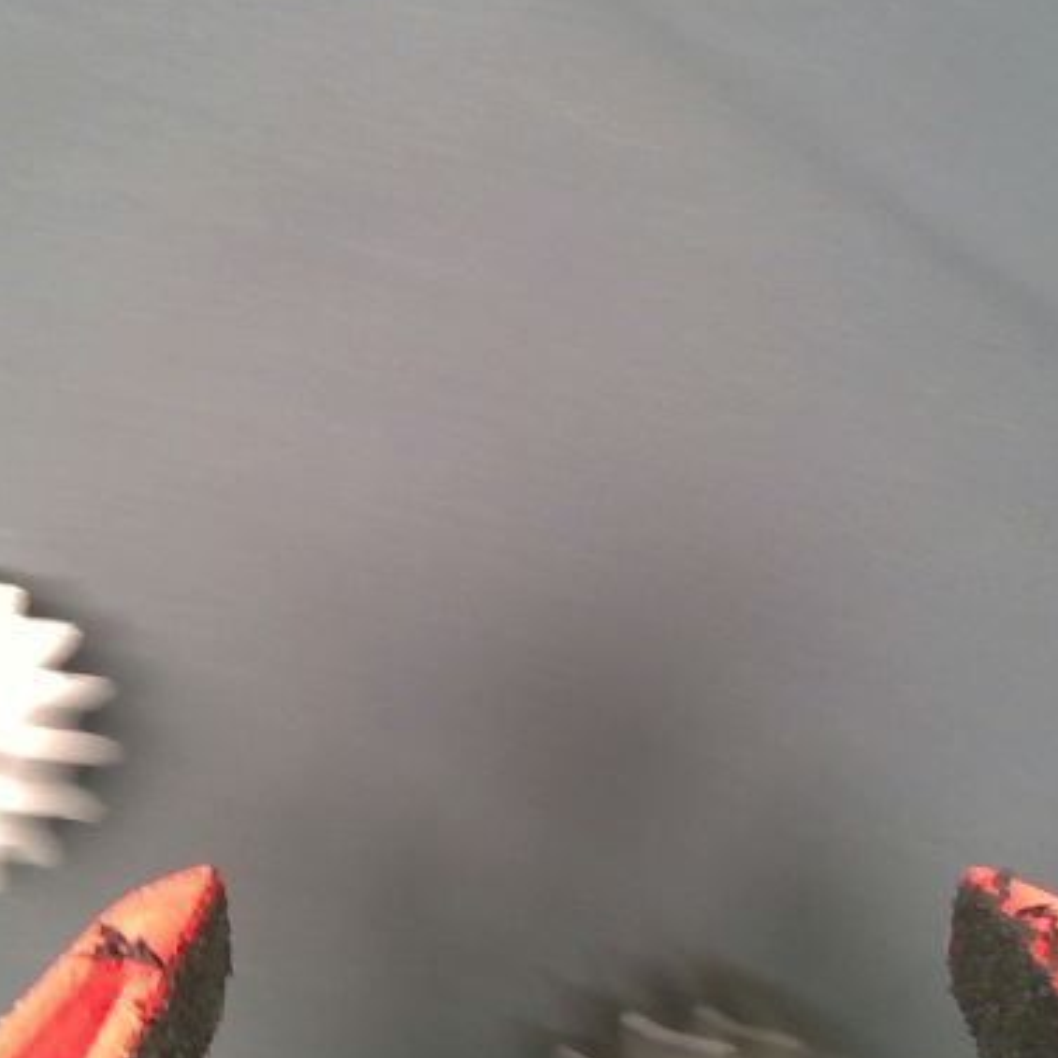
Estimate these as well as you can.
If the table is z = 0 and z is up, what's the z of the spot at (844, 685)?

0.0 cm

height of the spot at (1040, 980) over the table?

9.5 cm

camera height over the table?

16.5 cm

